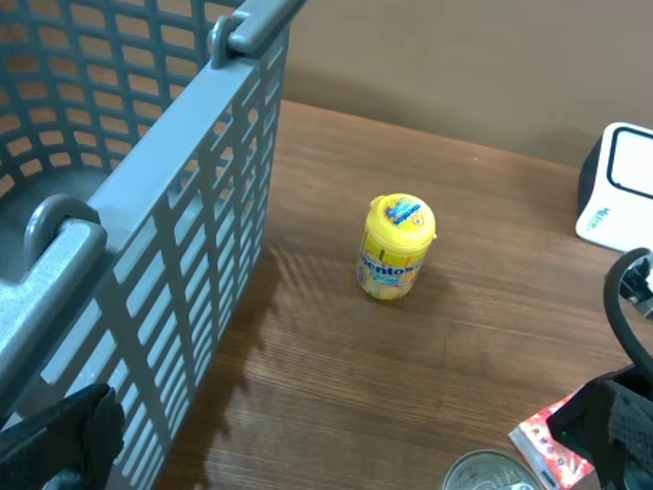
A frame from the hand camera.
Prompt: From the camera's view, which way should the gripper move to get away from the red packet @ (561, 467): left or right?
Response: Left.

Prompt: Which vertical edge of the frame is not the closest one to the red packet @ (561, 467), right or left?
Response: Left.

